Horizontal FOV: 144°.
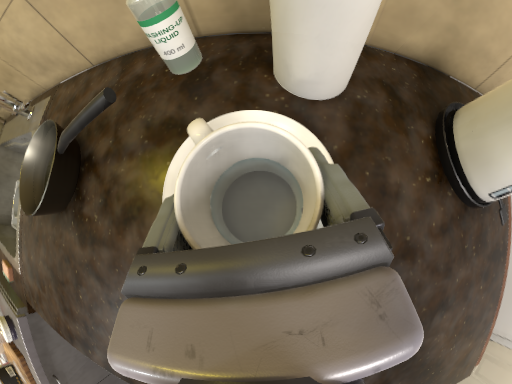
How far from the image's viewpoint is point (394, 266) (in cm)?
20.0

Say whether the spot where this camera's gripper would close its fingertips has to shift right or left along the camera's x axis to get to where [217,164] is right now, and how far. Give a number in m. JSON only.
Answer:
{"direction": "left", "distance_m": 0.023}

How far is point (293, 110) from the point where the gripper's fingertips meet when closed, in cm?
13.9

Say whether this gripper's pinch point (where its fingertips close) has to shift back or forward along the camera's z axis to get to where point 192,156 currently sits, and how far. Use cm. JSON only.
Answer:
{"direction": "back", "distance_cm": 4.4}

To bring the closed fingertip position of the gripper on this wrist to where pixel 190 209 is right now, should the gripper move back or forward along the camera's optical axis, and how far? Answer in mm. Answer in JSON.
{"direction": "back", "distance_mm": 36}

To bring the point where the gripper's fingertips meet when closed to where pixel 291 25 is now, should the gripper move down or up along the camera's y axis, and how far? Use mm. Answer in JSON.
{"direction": "up", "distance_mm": 141}

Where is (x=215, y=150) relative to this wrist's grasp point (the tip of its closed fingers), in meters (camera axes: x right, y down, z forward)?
(-0.021, -0.013, -0.032)

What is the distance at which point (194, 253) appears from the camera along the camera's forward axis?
2.70 inches

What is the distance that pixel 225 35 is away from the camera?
28.2 cm

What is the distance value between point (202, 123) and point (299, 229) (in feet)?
0.299

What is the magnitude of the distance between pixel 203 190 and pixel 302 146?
74mm

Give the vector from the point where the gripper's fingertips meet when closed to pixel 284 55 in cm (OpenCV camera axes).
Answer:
(3.5, -13.9, 3.7)

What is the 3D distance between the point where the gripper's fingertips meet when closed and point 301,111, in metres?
0.142

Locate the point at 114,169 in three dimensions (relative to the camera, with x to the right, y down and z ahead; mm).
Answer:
(-216, -34, 258)

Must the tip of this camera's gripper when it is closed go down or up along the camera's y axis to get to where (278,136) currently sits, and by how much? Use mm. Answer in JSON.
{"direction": "up", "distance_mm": 18}

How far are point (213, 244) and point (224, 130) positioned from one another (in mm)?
67

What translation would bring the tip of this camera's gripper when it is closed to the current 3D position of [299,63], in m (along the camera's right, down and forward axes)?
(0.051, -0.126, 0.034)

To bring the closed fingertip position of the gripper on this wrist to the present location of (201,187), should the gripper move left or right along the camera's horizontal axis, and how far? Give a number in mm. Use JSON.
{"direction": "left", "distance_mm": 33}

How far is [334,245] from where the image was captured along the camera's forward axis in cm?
5.9

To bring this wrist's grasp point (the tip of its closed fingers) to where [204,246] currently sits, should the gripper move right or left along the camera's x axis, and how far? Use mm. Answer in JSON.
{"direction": "left", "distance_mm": 24}
